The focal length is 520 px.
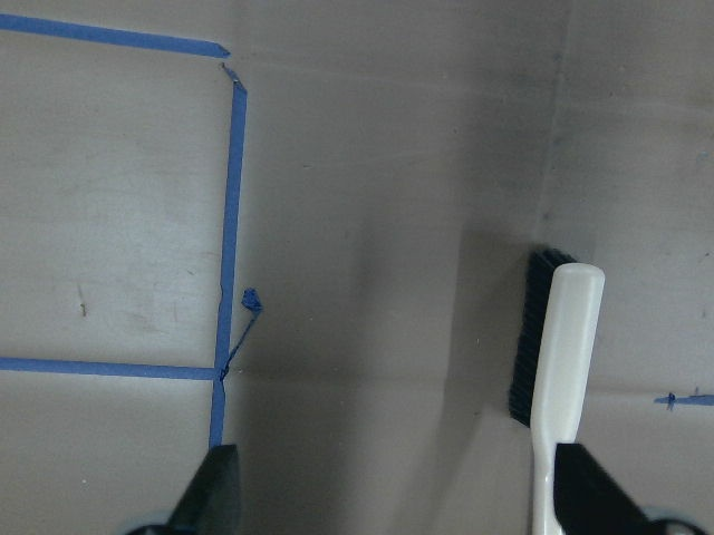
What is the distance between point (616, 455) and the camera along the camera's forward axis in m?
0.457

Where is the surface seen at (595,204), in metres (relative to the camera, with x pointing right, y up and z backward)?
(0.188, 0.050, -0.416)

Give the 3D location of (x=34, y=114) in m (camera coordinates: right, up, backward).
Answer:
(-0.227, 0.106, -0.355)

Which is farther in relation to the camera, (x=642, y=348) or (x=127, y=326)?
(x=642, y=348)

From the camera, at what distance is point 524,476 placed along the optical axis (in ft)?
1.477

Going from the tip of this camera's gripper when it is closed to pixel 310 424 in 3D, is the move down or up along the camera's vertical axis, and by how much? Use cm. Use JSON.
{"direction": "down", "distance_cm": 6.9}

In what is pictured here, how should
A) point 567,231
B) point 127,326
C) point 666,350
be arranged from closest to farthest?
point 127,326, point 567,231, point 666,350

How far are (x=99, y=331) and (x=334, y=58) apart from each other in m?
0.266

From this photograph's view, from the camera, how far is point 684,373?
452 millimetres

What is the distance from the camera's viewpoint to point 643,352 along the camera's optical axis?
1.457 feet

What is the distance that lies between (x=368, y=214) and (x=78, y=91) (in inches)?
8.69

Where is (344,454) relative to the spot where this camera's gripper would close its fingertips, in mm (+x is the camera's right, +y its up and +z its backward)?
(-26, -96, -265)

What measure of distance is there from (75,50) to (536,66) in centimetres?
33.1

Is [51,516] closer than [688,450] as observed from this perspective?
Yes

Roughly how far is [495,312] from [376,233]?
0.390 ft

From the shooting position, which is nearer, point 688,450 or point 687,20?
point 687,20

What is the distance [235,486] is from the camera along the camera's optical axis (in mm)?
142

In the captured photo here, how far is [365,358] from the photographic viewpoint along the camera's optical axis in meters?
0.414

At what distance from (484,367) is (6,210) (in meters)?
0.380

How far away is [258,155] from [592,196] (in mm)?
266

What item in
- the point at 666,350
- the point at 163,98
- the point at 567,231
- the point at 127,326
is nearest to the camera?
the point at 163,98

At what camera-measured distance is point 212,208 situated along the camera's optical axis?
38.1 centimetres

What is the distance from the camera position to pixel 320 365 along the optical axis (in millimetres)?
411

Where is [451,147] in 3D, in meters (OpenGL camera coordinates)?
(0.068, 0.091, -0.395)

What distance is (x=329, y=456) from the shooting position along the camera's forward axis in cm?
42.5

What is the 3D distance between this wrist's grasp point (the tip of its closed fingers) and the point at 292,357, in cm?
25.5

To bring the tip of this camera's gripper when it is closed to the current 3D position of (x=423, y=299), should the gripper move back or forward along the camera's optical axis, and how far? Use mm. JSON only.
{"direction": "forward", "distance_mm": 252}
